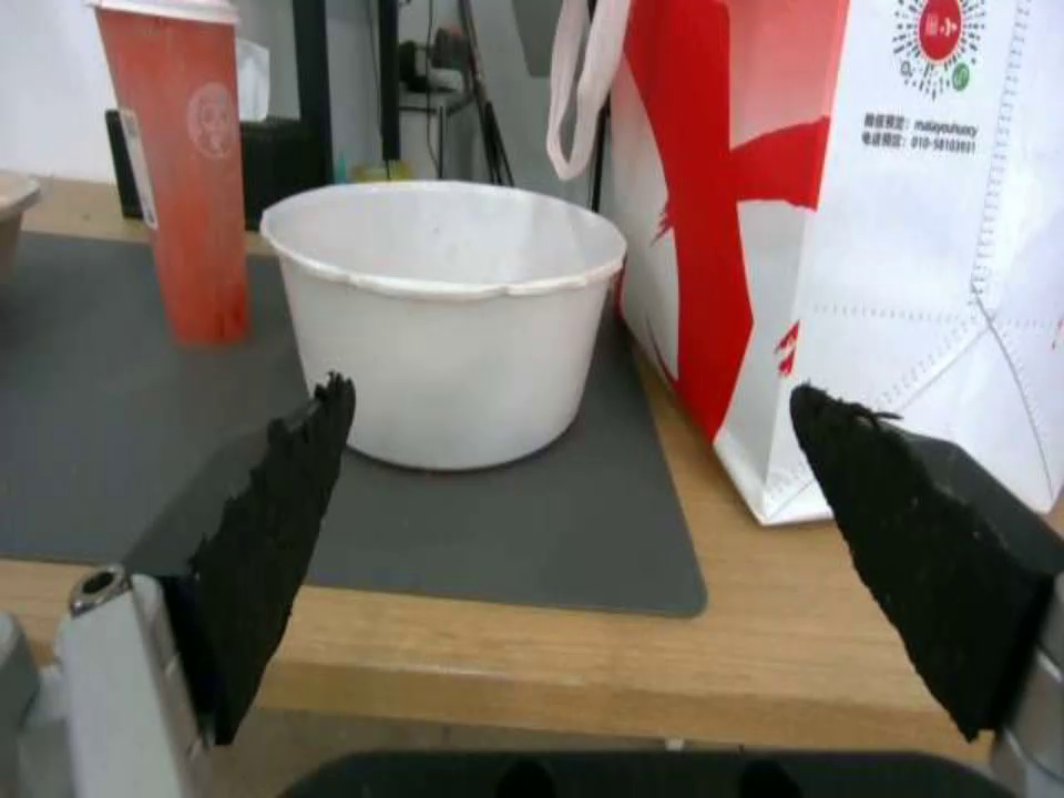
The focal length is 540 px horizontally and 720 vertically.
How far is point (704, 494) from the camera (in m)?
0.332
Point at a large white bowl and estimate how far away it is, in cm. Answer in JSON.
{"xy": [452, 297], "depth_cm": 26.4}
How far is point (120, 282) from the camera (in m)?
0.524
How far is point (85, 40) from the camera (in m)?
0.753
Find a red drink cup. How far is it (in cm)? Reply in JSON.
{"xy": [172, 59], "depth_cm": 34.6}
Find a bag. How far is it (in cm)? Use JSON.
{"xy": [840, 170], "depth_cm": 23.6}
